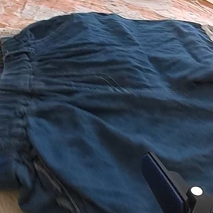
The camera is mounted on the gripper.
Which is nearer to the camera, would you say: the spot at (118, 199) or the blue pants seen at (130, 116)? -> spot at (118, 199)
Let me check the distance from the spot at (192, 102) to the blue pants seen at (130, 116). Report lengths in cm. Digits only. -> 9.2
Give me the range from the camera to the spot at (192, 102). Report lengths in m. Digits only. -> 0.207
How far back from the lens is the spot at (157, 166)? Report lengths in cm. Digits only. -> 9.5
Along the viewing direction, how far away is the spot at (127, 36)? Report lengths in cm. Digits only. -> 25.6
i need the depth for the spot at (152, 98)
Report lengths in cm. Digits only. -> 19.8
